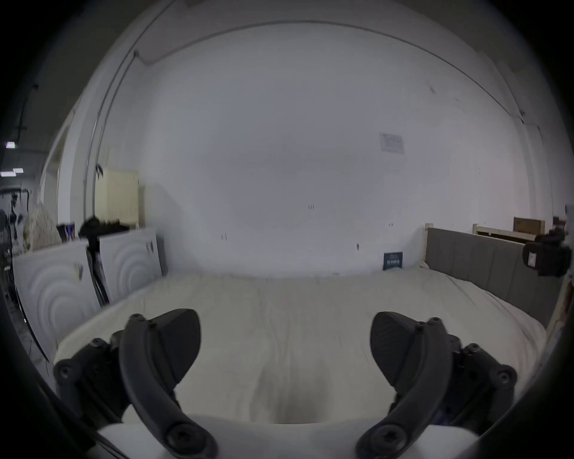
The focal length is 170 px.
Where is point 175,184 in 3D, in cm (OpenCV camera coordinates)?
(-93.0, -38.4, 119.5)

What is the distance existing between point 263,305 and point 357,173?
1041 millimetres

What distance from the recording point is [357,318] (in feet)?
1.915

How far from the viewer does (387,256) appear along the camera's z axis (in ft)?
3.781

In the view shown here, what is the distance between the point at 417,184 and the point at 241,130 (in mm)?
1443

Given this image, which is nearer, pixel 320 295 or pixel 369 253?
pixel 320 295

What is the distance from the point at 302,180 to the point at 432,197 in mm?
1124

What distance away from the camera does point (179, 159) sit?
1.168 meters

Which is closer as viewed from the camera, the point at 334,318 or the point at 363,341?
the point at 363,341

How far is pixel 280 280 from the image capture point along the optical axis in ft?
3.413

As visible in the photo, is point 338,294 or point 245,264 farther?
point 245,264

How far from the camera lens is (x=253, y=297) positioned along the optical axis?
2.628 feet

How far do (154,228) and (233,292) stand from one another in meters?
0.889

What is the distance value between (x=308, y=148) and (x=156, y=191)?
1.343m

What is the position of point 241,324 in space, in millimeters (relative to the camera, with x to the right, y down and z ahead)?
(-178, 362, 578)

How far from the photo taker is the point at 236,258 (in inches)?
48.13

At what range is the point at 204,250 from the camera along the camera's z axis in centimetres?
123.7

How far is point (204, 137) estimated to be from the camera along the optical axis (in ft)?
3.720

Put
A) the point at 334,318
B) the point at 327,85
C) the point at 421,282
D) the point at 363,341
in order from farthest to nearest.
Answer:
1. the point at 327,85
2. the point at 421,282
3. the point at 334,318
4. the point at 363,341

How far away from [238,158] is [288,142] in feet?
1.251

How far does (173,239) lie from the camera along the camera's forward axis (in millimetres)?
1248

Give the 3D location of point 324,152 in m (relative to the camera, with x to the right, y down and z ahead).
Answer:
(0.260, -0.548, 1.106)

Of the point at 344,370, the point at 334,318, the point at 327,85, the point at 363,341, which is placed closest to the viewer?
the point at 344,370
